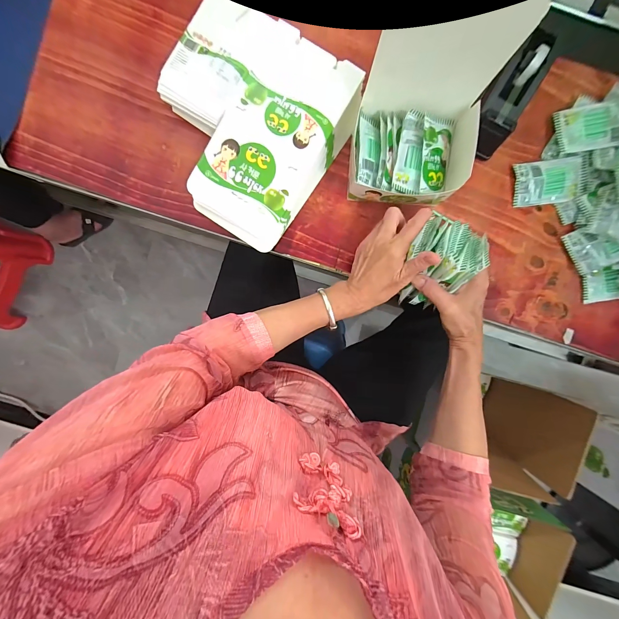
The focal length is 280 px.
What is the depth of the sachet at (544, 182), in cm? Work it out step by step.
Edges: (513, 185), (583, 177)
Physical size ≈ 11.1 cm
Size in the image = sqrt((583 - 513)^2 + (185 - 177)^2) = 70 px
Distance = focal length * physical size / size in the image = 280 * 11.1 / 70 = 44.4 cm
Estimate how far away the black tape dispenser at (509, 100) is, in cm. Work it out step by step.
Edges: (547, 32), (476, 158)
Physical size ≈ 20.9 cm
Size in the image = sqrt((547 - 476)^2 + (158 - 32)^2) = 145 px
Distance = focal length * physical size / size in the image = 280 * 20.9 / 145 = 40.4 cm
